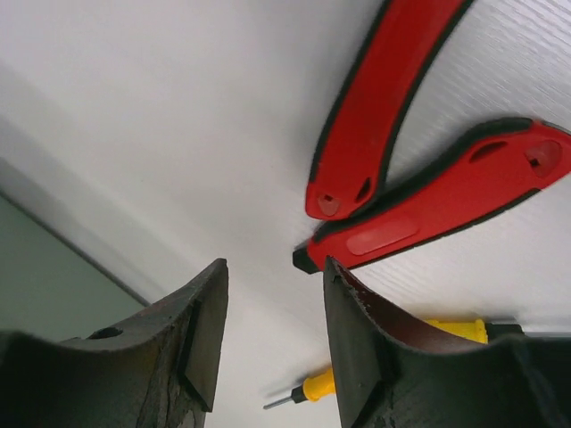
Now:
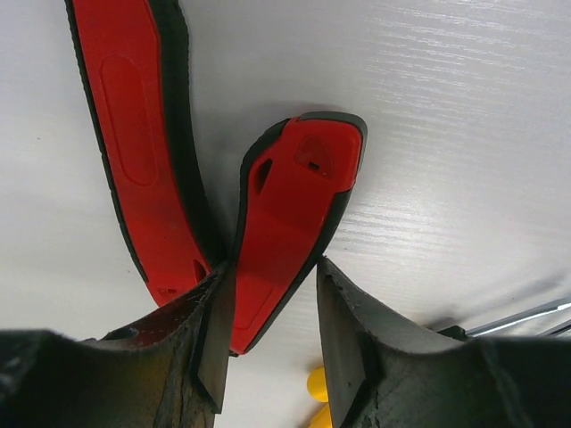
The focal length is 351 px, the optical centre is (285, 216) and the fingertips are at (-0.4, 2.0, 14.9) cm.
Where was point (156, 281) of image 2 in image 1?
[320, 184]
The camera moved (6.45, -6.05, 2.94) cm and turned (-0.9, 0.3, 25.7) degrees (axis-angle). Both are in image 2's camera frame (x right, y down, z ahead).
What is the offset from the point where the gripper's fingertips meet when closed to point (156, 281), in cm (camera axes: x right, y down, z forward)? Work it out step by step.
In image 1: (320, 184)
Lens distortion: small
With the camera's turn undone = (320, 184) rotated by (0.9, -0.3, -25.7) degrees = (300, 167)
Shift in x = 300 - 156 = 144 px
Pixels from centre = 300 - 285 = 15 px
Depth = (focal length × move right - pixels from centre × move ahead) / shift = (351 × 6.45 - 15 × 2.94) / 144 = (2263.95 - 44.1) / 144 = 2219.85 / 144 = 15.4 cm
Right of the camera = (x - centre x) × depth / focal length = (156 - 285) × 15.4 / 351 = -5.7 cm
Down from the camera = (y - centre y) × depth / focal length = (281 - 216) × 15.4 / 351 = 2.9 cm
Offset = (right, down, depth) - fingertips = (-5.7, 2.9, 15.4) - (-0.4, 2.0, 14.9) = (-5.3, 0.9, 0.5) cm
Between the fingers? no
